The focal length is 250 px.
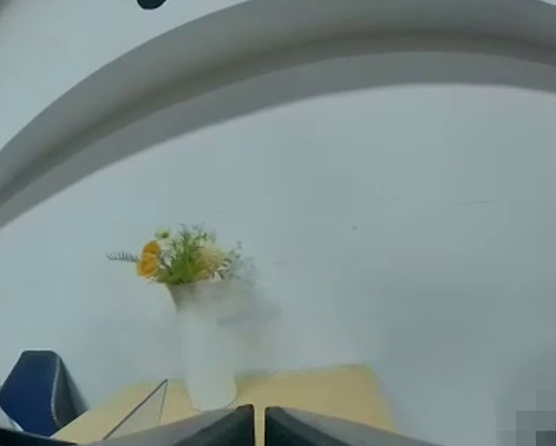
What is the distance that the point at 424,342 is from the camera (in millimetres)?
456

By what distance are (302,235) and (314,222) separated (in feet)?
0.123

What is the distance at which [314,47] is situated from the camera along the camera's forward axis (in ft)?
1.975

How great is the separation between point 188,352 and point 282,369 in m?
0.220

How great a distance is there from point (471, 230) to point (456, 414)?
1.374ft

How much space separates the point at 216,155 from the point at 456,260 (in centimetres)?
58.0

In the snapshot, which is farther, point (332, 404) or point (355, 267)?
point (355, 267)

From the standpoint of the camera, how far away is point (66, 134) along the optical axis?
66.7 cm

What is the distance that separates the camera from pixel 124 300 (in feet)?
1.921

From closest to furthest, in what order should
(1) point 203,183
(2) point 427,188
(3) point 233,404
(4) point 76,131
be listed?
(3) point 233,404
(2) point 427,188
(1) point 203,183
(4) point 76,131

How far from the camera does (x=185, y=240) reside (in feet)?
1.318

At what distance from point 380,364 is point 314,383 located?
0.156 meters

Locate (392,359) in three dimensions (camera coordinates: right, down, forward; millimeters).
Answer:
(249, 278, 460)

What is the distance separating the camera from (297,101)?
586 millimetres

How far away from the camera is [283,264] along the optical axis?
0.531 meters

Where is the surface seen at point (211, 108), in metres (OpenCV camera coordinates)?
(-0.161, -0.294, 0.621)

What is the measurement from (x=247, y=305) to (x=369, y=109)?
518 millimetres

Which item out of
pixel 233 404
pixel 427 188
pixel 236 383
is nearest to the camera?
pixel 233 404

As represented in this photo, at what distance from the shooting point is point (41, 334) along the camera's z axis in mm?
634

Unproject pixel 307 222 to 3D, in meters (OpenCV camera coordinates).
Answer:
(0.062, -0.002, 0.537)

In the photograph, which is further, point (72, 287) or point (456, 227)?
point (72, 287)

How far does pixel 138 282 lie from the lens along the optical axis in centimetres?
58.5
